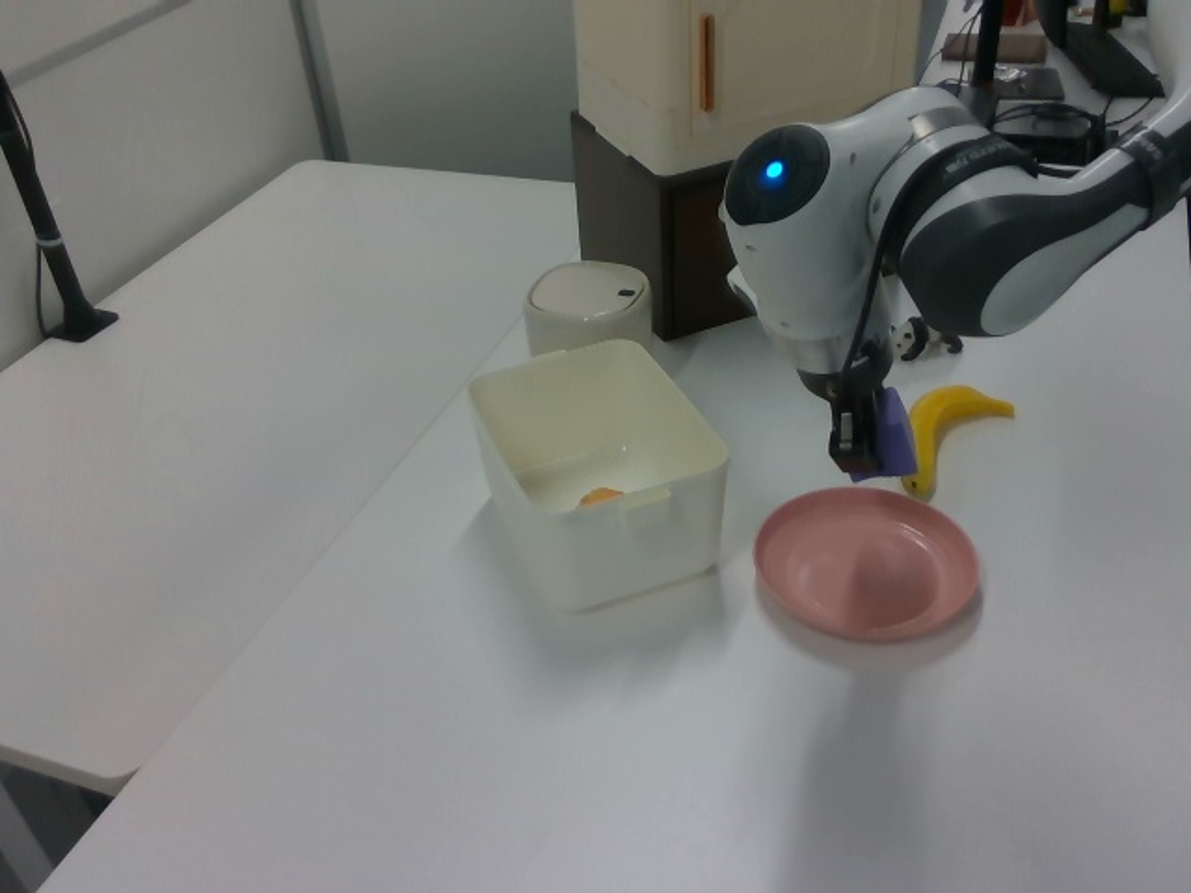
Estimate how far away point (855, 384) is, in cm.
84.2
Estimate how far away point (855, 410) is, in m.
0.872
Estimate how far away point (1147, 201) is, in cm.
67.0
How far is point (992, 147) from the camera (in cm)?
69.1
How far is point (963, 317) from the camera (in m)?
0.677
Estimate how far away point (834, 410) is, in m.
0.876
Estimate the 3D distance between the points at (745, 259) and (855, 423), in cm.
21.2
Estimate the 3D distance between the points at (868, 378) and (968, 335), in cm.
14.6
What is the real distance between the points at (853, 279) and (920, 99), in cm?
11.9
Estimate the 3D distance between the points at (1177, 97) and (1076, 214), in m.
0.102
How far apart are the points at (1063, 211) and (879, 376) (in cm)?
21.9
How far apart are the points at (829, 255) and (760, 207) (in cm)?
5.6
